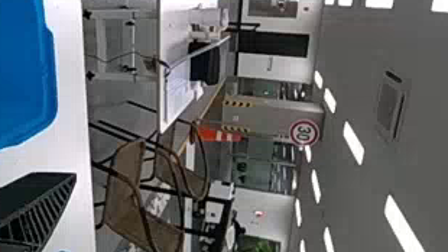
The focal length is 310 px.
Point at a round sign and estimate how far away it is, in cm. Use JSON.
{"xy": [304, 131], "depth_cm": 499.6}
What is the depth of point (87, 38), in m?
1.930
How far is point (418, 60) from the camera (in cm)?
349.5
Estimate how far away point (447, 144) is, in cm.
280.4
